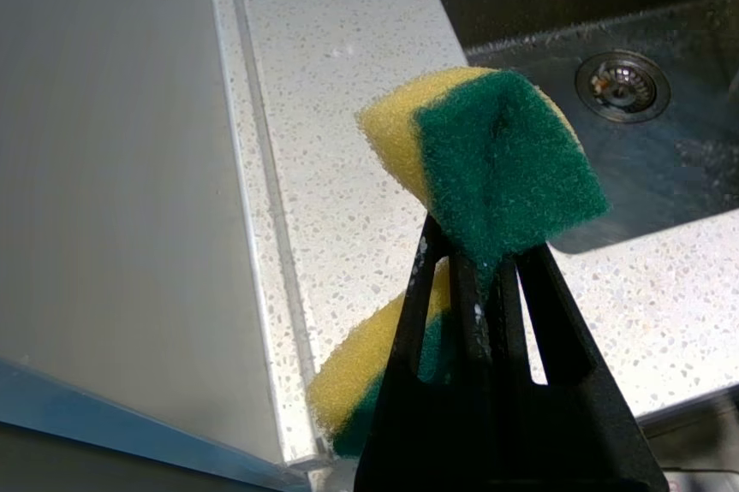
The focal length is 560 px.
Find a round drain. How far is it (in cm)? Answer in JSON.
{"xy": [622, 85], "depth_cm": 68.2}
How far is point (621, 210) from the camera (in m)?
0.60
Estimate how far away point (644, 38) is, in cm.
71.8
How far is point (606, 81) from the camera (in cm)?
68.5
